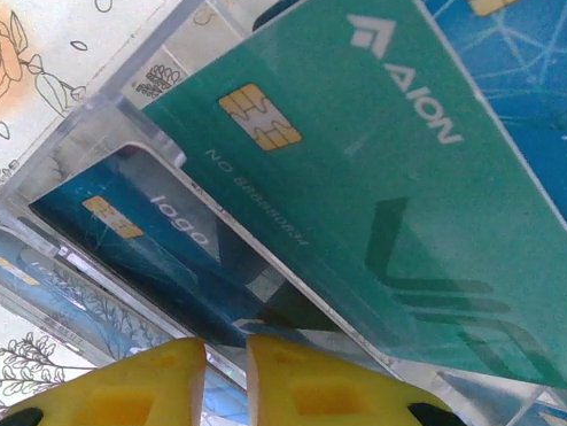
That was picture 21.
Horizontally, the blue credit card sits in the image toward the left.
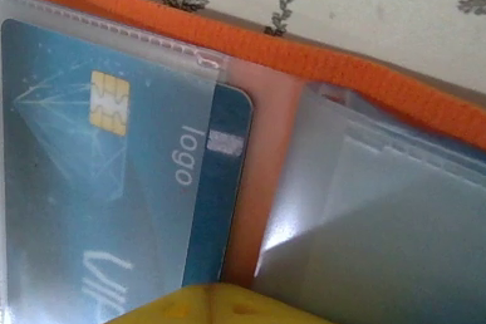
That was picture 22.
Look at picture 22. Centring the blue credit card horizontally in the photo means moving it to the right.
